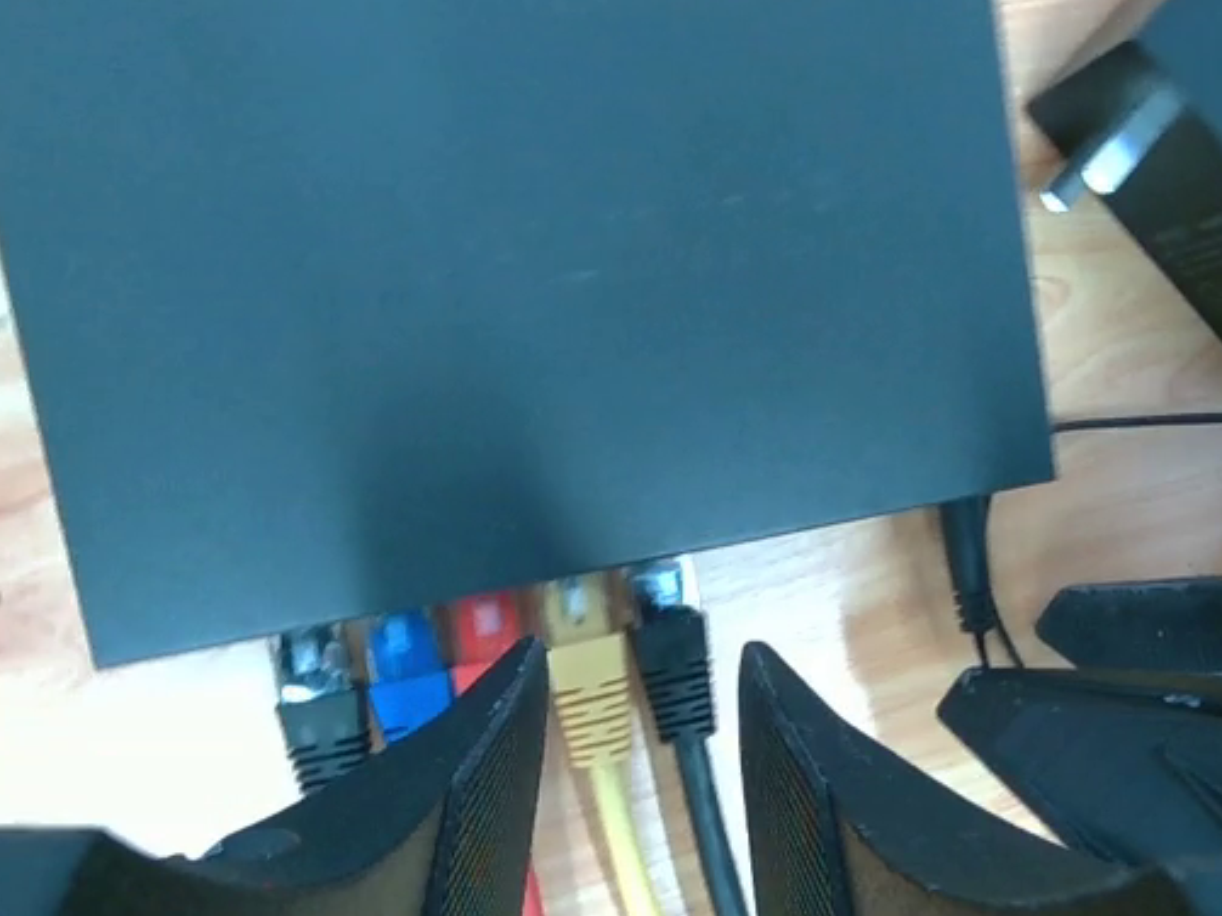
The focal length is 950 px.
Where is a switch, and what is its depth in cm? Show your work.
Position in the image: (487, 256)
Endpoints: (16, 320), (1007, 123)
Size in the image = √((1007 - 16)² + (320 - 123)²) = 1010 px
Physical size ≈ 15.6 cm
Distance from the camera = focal length · physical size / size in the image = 950 · 15.6 / 1010 = 14.7 cm
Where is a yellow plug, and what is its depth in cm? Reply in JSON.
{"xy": [591, 674], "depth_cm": 15.9}
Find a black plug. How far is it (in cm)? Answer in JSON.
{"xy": [317, 713], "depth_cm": 15.1}
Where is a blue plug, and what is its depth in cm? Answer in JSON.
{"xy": [409, 669], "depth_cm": 15.4}
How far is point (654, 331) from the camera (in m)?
0.149
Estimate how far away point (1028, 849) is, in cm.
6.9
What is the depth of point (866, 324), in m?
0.156
